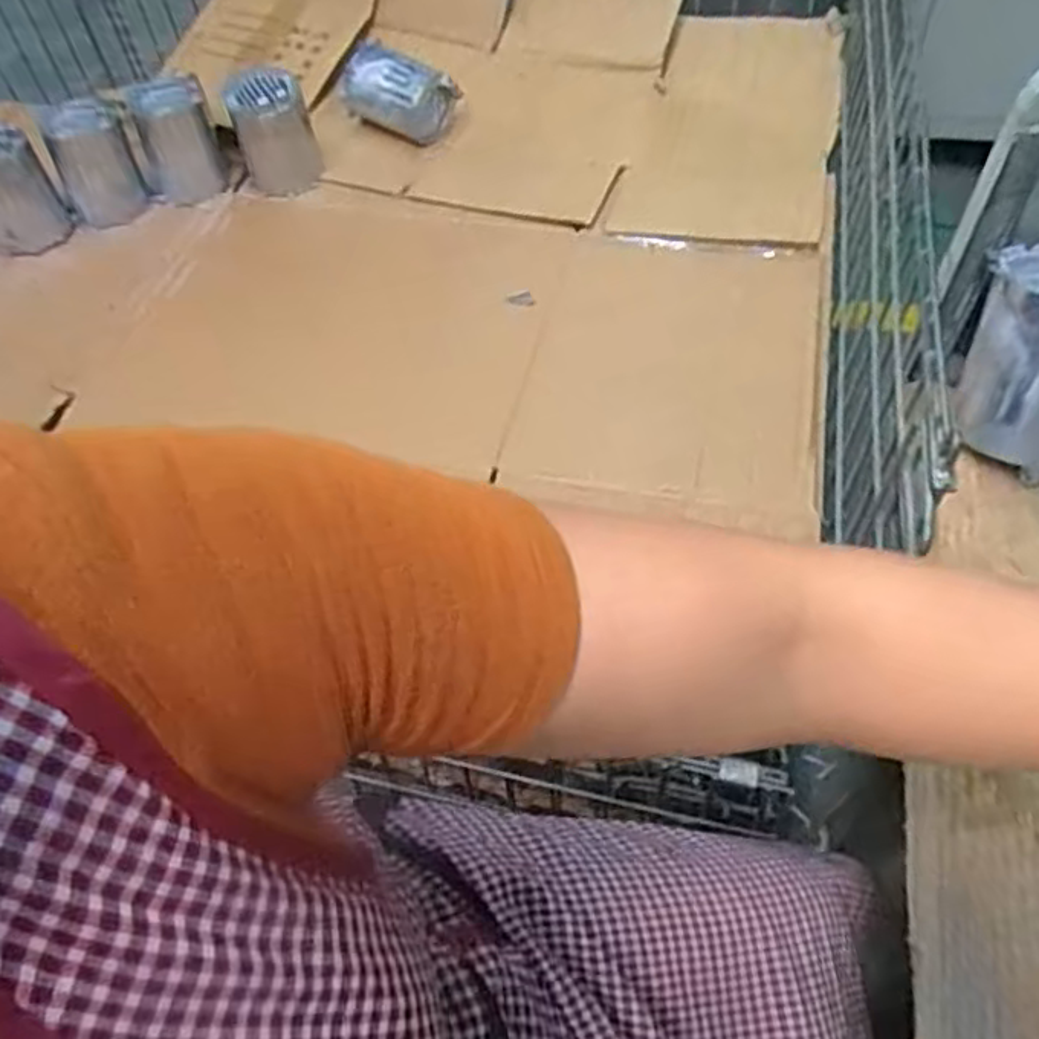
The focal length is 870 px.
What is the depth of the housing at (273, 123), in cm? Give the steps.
Endpoints: (253, 66), (297, 194)
Actual span ≈ 16.3 cm
Span in pixels = √((297 − 253)² + (194 − 66)²) = 135 px
Depth = focal length × actual span / span in pixels = 870 × 16.3 / 135 = 105.0 cm
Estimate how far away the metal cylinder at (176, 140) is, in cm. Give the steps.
Endpoints: (156, 78), (198, 203)
Actual span ≈ 16.2 cm
Span in pixels = √((198 − 156)² + (203 − 78)²) = 132 px
Depth = focal length × actual span / span in pixels = 870 × 16.2 / 132 = 106.8 cm
